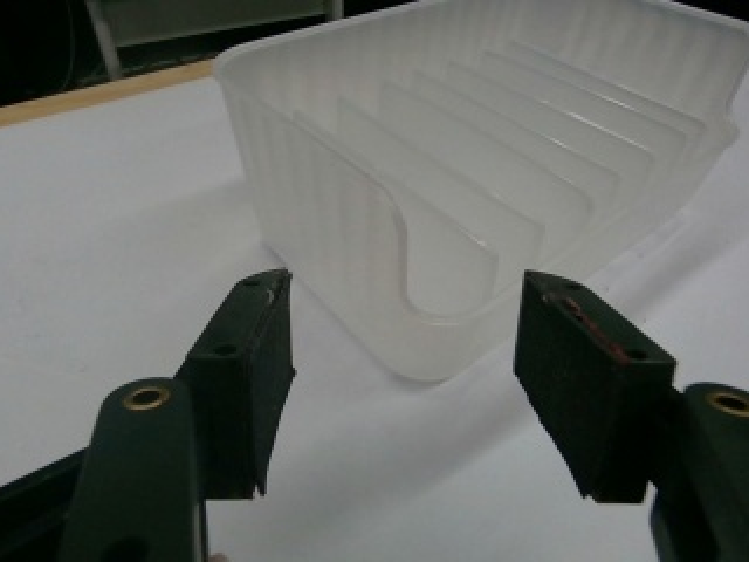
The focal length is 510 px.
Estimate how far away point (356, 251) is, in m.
0.18
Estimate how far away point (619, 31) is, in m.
0.28
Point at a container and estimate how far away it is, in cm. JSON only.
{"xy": [478, 136], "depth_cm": 24.3}
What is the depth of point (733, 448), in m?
0.06
